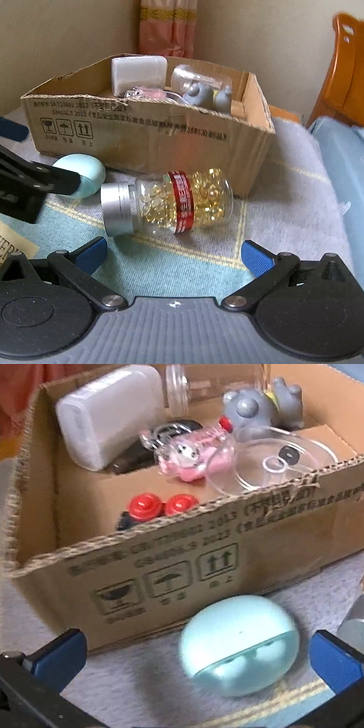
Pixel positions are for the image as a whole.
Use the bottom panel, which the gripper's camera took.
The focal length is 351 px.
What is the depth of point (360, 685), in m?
0.08
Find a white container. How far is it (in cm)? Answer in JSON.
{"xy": [108, 416], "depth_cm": 24.4}
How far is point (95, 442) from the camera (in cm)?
24.7
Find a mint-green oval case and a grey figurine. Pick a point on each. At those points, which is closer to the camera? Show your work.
Mint-green oval case: at (240, 645), depth ≈ 15.9 cm
Grey figurine: at (263, 408), depth ≈ 25.8 cm
Comparison: 15.9 < 25.8
Closer to the camera: mint-green oval case
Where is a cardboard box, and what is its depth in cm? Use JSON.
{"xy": [296, 535], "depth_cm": 16.9}
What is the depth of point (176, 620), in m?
0.18
